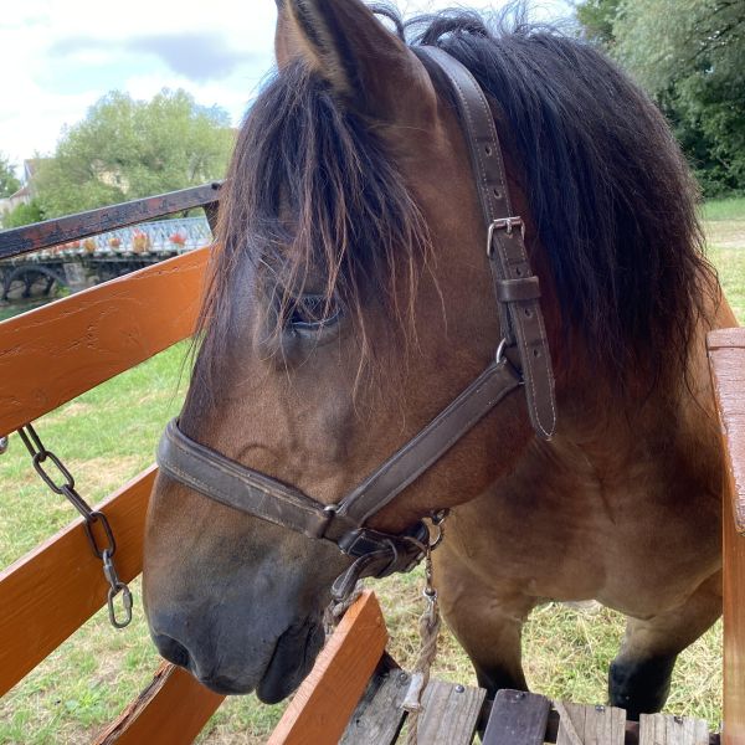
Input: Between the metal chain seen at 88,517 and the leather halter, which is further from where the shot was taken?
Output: metal chain
